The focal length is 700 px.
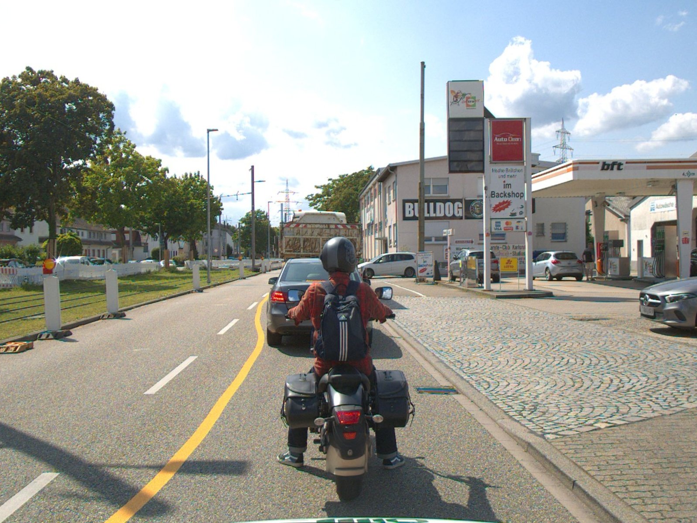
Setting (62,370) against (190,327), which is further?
(190,327)

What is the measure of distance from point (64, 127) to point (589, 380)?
37987mm

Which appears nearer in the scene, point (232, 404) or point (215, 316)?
point (232, 404)

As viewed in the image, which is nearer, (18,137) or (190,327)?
(190,327)

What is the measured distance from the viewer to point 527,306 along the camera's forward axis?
19.3 meters

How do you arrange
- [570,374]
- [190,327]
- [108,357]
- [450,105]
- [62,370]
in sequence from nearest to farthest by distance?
[570,374] < [62,370] < [108,357] < [190,327] < [450,105]

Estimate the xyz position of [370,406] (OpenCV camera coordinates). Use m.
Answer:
(0.13, 0.87, 4.44)

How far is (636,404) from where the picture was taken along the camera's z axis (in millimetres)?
7057

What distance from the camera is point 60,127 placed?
1501 inches

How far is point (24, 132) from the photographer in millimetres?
40614

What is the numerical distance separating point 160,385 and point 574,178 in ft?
78.5

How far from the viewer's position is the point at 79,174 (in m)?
43.7

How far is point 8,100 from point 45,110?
125 inches

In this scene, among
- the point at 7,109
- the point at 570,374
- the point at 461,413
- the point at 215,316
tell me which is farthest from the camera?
the point at 7,109

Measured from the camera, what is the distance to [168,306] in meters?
21.9

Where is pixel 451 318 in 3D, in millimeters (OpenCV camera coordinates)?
(2423, 1280, 16572)

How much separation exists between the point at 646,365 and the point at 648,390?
1.53 meters

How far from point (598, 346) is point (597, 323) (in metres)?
3.74

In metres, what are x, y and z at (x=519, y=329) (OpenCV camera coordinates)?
(3.32, 1.26, 13.72)

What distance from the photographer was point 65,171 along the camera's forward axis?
41258 millimetres

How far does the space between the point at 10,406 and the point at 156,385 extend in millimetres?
1618

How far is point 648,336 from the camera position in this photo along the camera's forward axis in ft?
39.5

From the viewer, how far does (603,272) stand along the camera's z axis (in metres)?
37.5
